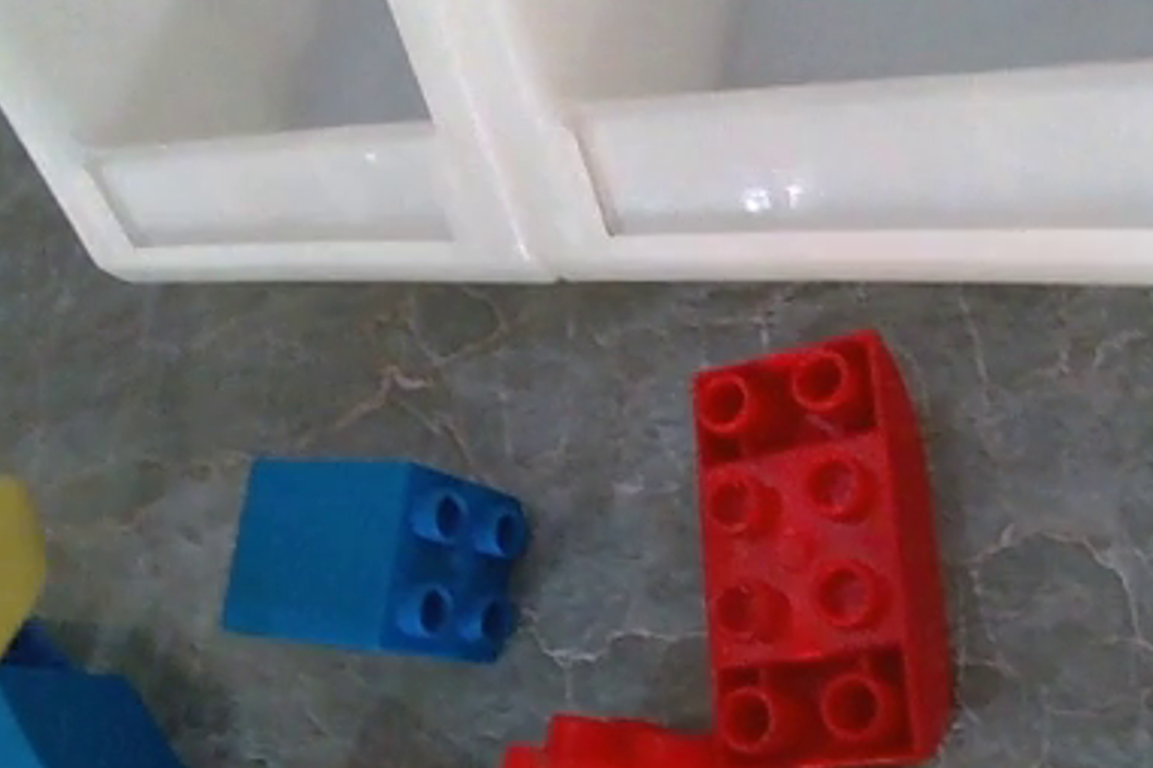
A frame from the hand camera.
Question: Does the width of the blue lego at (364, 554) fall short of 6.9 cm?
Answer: Yep.

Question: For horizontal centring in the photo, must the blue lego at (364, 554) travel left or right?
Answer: Right.

